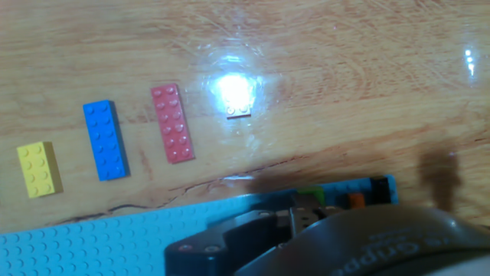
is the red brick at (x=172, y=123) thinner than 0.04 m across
Yes

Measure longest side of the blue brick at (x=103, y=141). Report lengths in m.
0.048 m

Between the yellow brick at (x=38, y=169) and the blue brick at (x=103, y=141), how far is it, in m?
0.043 m

